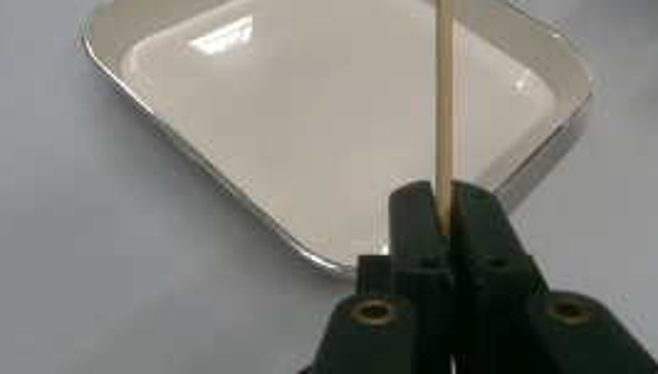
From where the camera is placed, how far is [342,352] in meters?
0.062

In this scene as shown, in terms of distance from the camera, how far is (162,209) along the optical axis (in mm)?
173

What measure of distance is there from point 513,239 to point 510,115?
141 mm

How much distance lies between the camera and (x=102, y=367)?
0.143m

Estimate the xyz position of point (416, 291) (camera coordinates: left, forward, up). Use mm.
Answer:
(-13, 76, -15)

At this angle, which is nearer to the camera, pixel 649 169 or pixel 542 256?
pixel 542 256

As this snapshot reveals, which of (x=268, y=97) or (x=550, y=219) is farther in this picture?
(x=268, y=97)

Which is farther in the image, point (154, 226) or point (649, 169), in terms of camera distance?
point (649, 169)

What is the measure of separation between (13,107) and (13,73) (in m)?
0.017

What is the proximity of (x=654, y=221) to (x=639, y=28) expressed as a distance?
0.419 ft

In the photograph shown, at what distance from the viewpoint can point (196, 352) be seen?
14.7 centimetres

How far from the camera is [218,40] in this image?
22.0 centimetres

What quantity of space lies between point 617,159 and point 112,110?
0.627 ft

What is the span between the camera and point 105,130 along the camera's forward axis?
0.624 ft

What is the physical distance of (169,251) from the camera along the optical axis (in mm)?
164

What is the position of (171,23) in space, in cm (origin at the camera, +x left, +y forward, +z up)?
(6.2, 22.1, 6.5)

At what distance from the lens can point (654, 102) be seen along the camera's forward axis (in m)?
0.228
